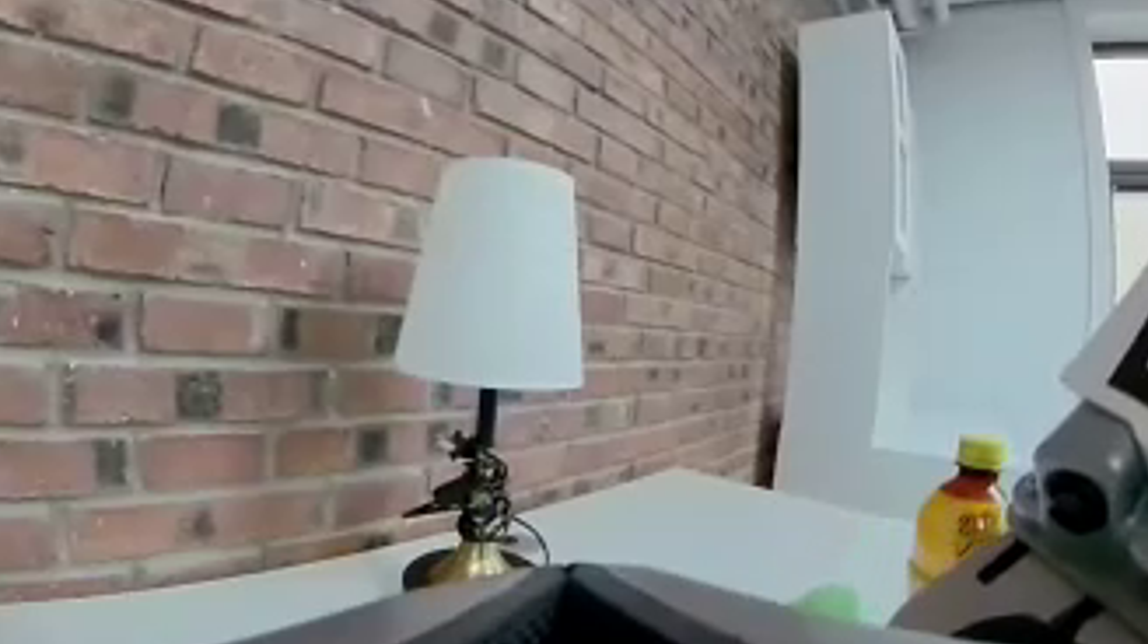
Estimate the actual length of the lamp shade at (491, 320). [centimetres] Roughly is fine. 17cm or so.
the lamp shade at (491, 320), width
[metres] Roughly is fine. Approximately 0.12m.
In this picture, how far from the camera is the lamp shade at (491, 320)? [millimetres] Its depth is about 382mm.
